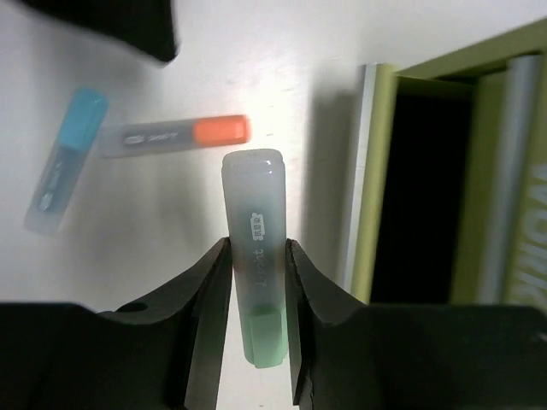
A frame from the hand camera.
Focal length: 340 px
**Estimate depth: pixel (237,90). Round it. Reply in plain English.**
Pixel (237,90) lies at roughly 28 cm from the camera.

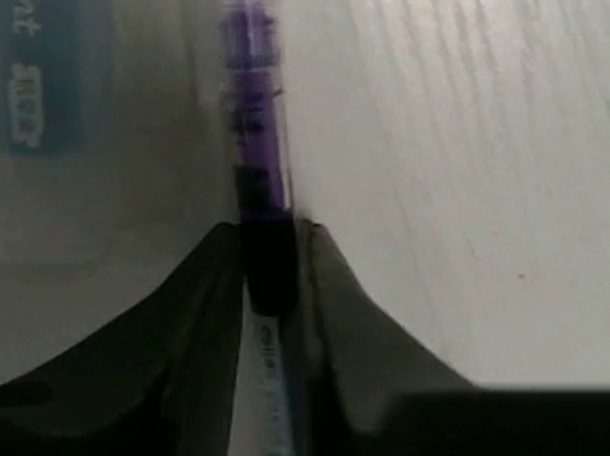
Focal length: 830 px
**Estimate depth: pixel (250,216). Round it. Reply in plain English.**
Pixel (250,216) lies at roughly 14 cm from the camera.

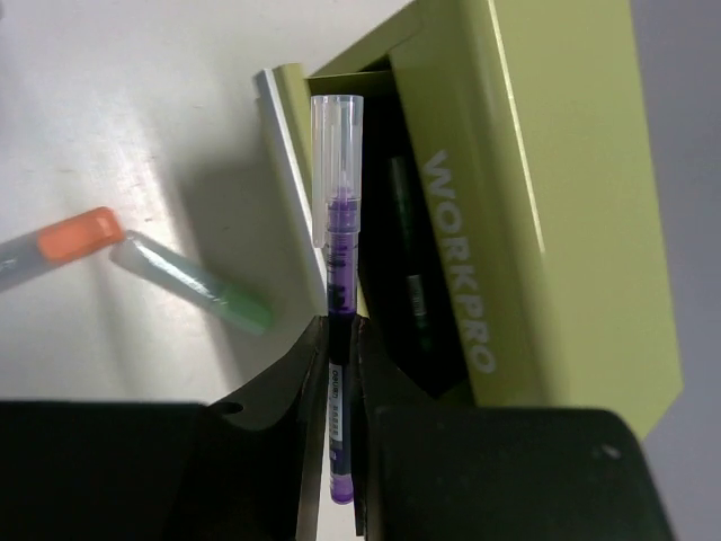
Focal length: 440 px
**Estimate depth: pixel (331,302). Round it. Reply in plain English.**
Pixel (331,302) lies at roughly 14 cm from the camera.

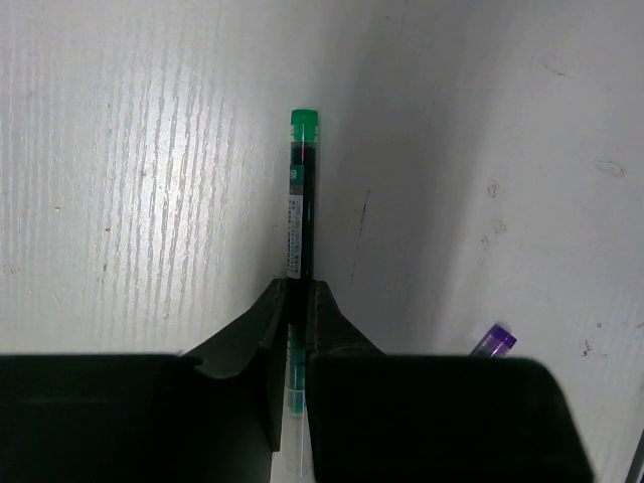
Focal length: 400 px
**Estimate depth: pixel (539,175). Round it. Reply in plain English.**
Pixel (539,175) lies at roughly 16 cm from the camera.

